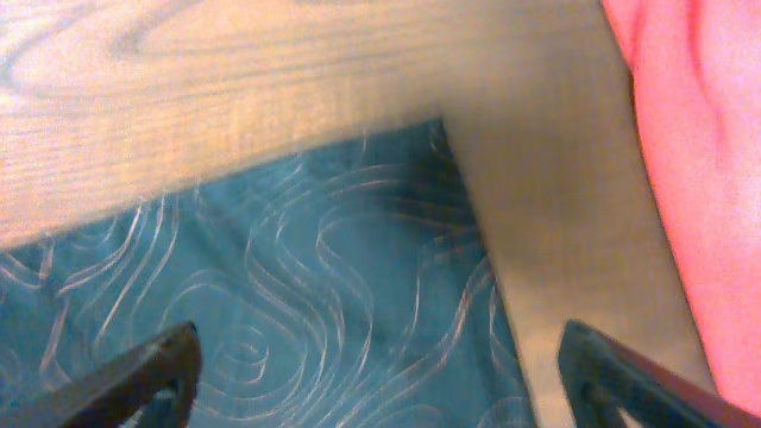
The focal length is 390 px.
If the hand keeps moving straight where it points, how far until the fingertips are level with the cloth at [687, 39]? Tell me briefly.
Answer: For the fingertips to be even with the cloth at [687, 39], the arm must advance 12.7cm.
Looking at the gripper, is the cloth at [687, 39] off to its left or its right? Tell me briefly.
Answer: Aligning the TCP with the cloth at [687, 39] requires a shift to the right.
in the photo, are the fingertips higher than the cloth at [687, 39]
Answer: No.
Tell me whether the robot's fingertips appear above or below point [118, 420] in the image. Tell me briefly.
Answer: The robot's fingertips appear above point [118, 420] in the image.
